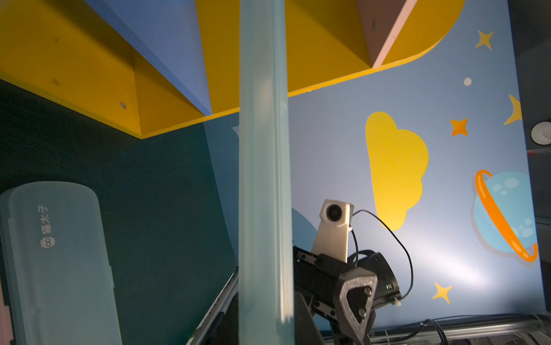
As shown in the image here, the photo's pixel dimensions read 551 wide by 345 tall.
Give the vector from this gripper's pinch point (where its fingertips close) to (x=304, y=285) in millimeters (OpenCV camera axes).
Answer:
(45, 75, 170)

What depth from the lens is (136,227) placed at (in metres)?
0.305

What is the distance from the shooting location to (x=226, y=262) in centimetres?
61.2

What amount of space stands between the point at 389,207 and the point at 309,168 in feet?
0.945

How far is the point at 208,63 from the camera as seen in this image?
1.057 ft

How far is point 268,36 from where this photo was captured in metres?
0.080

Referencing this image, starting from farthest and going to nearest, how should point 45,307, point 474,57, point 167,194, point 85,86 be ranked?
point 474,57
point 167,194
point 85,86
point 45,307

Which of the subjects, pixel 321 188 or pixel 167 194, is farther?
pixel 321 188

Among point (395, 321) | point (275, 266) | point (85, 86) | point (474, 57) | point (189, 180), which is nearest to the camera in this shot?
point (275, 266)

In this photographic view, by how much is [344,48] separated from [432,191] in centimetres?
56.5

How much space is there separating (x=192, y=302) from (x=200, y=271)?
6.5cm

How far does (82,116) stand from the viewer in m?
0.252

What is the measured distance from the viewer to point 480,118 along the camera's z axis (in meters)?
0.585

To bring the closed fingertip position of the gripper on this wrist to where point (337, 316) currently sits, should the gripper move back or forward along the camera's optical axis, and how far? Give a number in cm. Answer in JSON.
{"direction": "forward", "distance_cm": 8.6}

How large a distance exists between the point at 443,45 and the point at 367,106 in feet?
0.860

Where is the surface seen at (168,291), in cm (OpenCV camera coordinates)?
(-18.7, 17.4, 34.8)

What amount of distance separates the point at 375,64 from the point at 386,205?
1.598 feet

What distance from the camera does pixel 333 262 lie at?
0.827 feet

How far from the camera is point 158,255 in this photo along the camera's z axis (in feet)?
1.117

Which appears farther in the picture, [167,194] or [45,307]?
[167,194]

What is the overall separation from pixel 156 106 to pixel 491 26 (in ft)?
2.999

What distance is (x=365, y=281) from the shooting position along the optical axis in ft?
0.707

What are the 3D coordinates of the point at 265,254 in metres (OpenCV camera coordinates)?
(-0.002, 0.023, 0.070)

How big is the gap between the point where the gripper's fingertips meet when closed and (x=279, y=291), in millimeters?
32

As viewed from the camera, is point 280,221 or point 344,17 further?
point 344,17

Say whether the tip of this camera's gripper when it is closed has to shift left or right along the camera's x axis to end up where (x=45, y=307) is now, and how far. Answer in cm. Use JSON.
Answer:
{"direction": "left", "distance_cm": 21.0}

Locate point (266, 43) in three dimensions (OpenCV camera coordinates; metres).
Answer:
(-0.002, -0.056, 0.080)
